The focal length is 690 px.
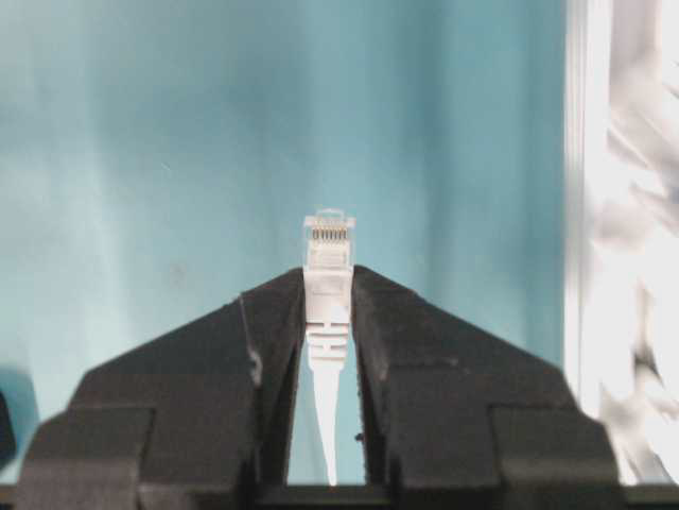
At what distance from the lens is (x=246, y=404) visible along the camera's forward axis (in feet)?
0.258

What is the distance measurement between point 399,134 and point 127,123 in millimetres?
83

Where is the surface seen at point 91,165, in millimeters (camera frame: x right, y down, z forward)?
(-76, -31, 214)

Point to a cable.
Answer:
(327, 352)

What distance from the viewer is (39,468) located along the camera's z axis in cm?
6.9

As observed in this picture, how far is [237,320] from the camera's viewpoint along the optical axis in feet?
0.350

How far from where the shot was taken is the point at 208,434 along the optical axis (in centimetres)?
7.4

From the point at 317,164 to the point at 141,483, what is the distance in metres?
0.151

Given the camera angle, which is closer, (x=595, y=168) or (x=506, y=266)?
(x=595, y=168)

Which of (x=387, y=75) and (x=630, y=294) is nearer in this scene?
(x=630, y=294)

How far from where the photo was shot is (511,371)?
0.286 feet

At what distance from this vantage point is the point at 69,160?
8.45 inches

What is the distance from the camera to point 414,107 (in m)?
0.202

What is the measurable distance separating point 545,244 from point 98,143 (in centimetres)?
14.0

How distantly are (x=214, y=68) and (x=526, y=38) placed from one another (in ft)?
0.296

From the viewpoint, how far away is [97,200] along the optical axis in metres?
0.217

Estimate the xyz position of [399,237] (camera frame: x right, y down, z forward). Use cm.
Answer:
(2.0, -0.8, 21.1)

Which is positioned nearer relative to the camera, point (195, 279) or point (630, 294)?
point (630, 294)
